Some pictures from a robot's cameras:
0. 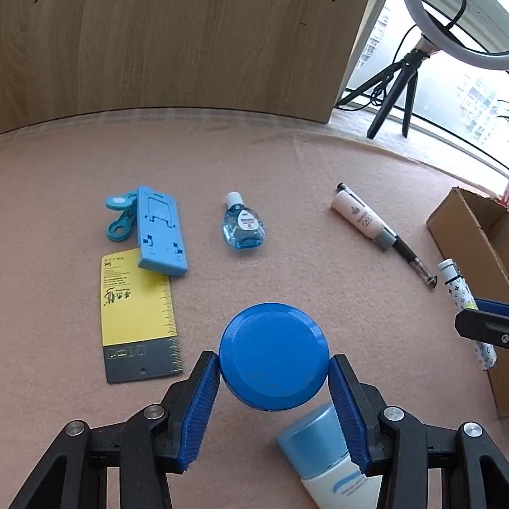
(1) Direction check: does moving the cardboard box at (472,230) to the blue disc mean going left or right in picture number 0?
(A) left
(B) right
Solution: (A)
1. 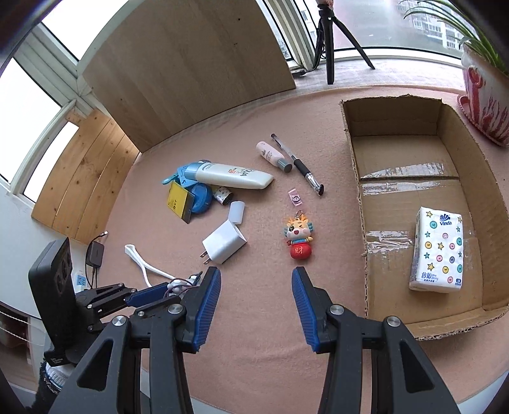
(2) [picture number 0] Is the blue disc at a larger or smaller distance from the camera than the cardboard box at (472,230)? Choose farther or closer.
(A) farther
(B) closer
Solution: (B)
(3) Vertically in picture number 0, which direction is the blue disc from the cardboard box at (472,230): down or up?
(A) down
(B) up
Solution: (A)
